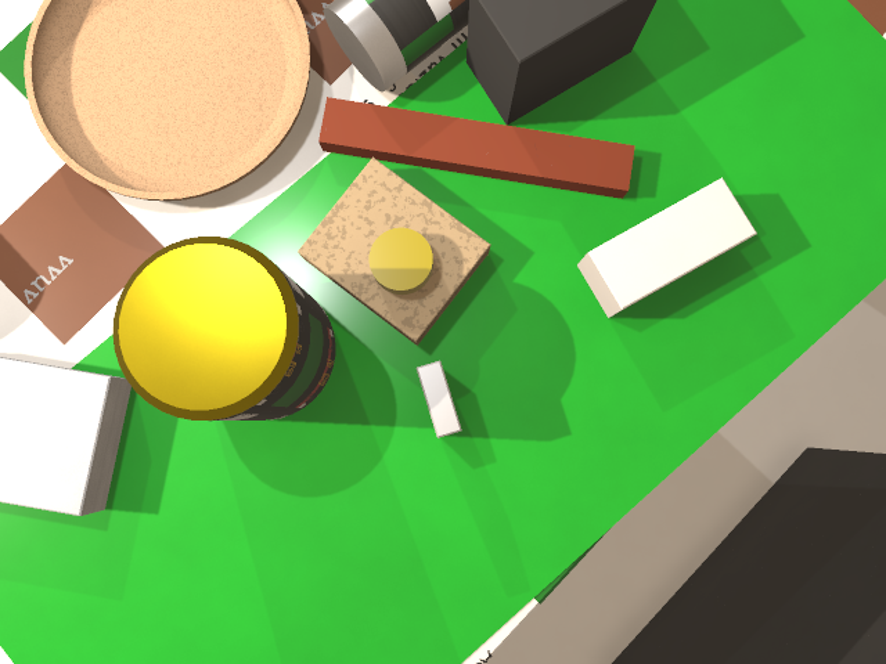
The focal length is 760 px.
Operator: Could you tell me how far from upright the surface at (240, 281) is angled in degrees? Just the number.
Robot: 90
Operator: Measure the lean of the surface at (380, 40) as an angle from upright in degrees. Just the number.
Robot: 57
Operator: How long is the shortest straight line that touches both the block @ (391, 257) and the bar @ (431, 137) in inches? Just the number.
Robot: 0.2
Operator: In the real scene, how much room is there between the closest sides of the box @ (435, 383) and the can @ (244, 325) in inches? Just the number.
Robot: 1.8
